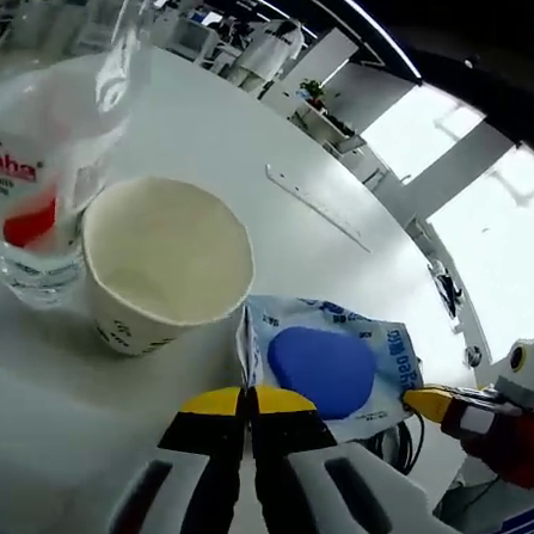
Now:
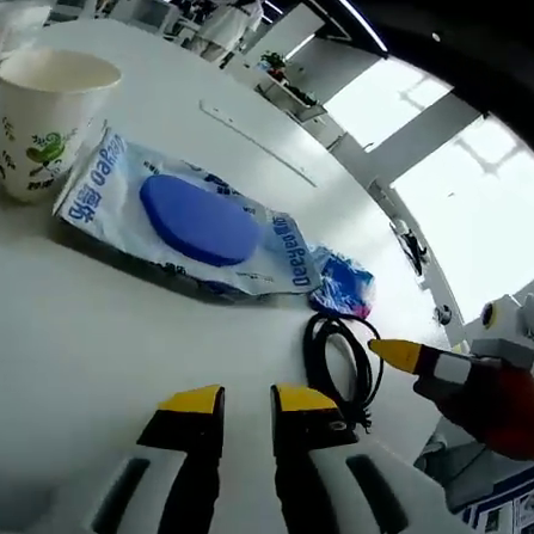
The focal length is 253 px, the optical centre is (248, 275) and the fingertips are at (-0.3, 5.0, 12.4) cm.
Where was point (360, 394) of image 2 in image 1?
[400, 462]
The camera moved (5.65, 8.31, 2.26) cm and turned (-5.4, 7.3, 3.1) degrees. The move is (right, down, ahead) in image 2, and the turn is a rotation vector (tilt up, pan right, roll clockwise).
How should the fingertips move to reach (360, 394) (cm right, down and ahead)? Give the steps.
Match in image 1: (400, 462)
Lens distortion: too large to triangulate
Estimated depth ≈ 22.0 cm
Right of the camera ≈ 11.5 cm
Down from the camera ≈ 12.3 cm
Offset = (right, down, depth) - fingertips = (11.5, 12.3, 22.0) - (-0.3, 5.0, 12.4) = (11.8, 7.3, 9.6) cm
Would closing now pinch that exact spot? no
